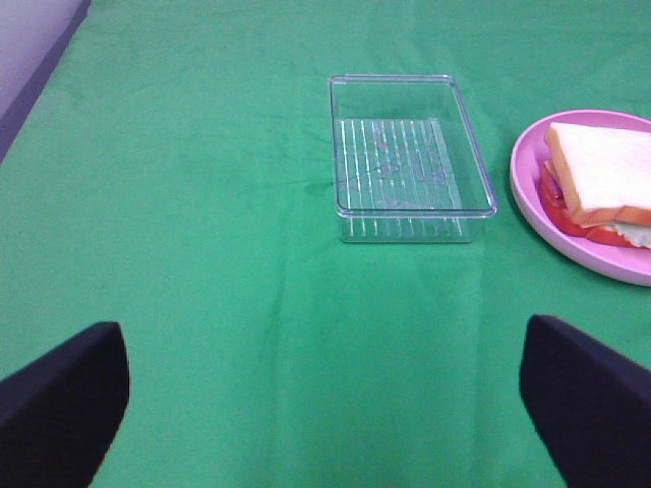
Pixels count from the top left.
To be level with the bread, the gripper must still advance 0.338 m.
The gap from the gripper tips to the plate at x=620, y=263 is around 0.371 m.
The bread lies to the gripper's right.
